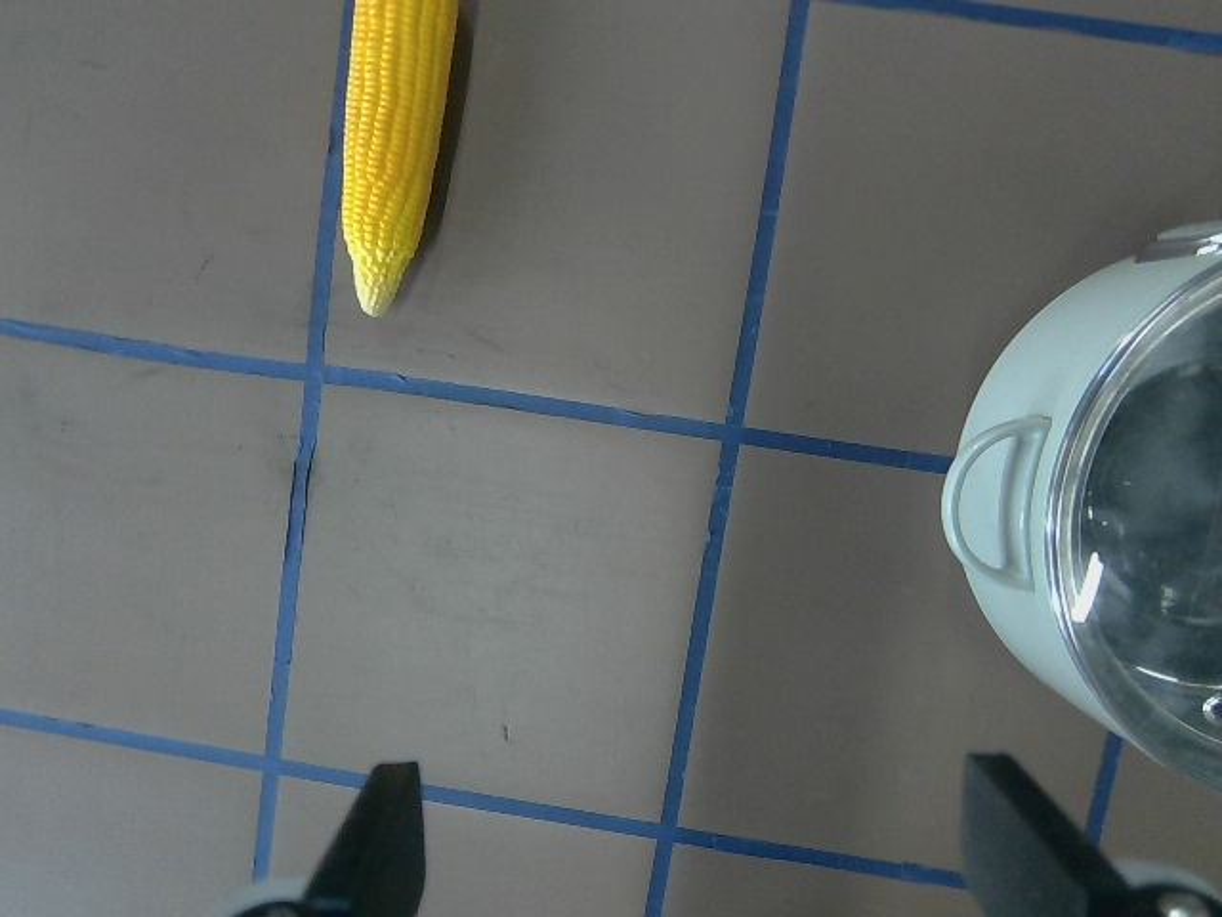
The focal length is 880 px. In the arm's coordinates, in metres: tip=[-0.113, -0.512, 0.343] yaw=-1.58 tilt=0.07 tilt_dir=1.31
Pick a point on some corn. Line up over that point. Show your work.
Corn: at (396, 134)
Where the gripper would land: (679, 510)
Offset right in the image ≈ -0.142 m
Offset up in the image ≈ 0.198 m
Image right, in the arm's axes = (cos(yaw), sin(yaw)) = (cos(-1.58), sin(-1.58)) = (-0.009, -1.000)
Image up, in the arm's axes = (-sin(yaw), cos(yaw)) = (1.000, -0.009)
Move = offset right · image right + offset up · image up = -0.142 · (-0.009, -1.000) + 0.198 · (1.000, -0.009) = (0.199, 0.140) m
New position = tip + move = (-0.113, -0.512) + (0.199, 0.140) = (0.086, -0.372) m
Length of the move = √(0.199² + 0.140²) = 0.243 m
Lined up to begin with (within 0.02 m)? 0.243 ≥ 0.02, so no
